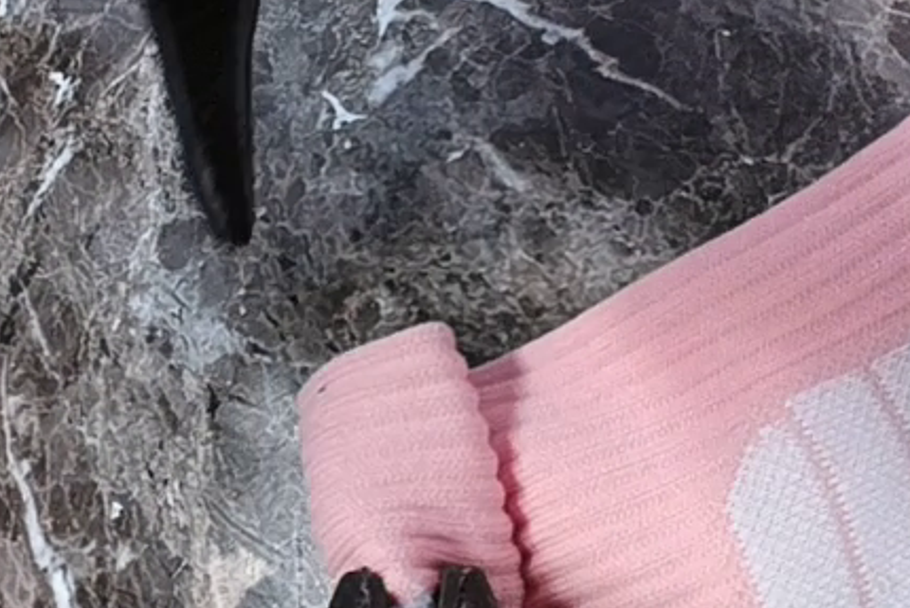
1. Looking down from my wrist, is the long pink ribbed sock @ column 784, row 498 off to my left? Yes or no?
no
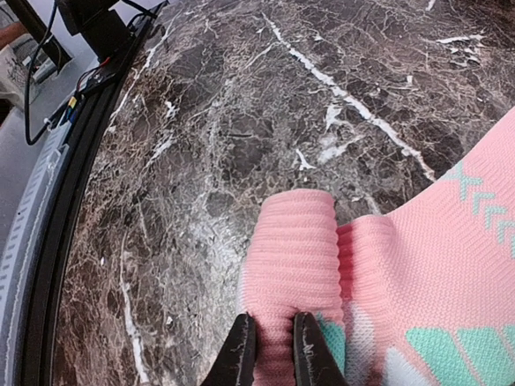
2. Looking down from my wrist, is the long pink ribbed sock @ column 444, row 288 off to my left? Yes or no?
no
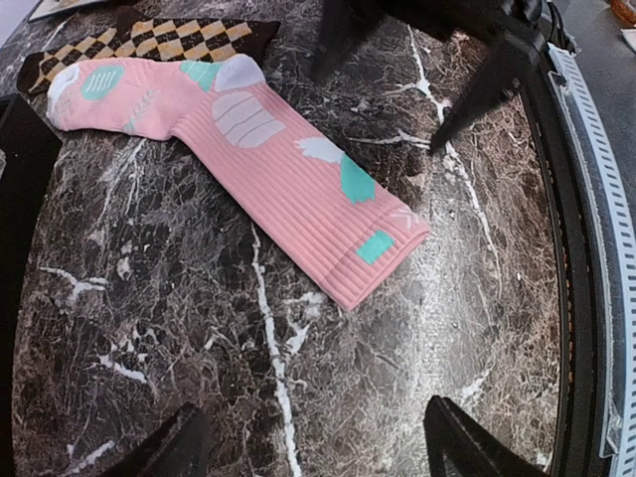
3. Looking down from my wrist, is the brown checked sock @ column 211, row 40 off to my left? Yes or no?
yes
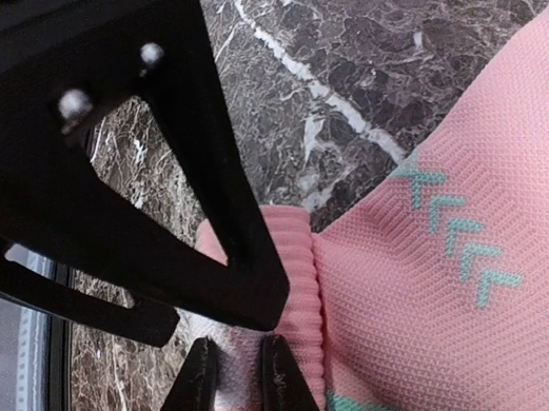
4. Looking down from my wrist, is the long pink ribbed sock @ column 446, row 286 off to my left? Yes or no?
no
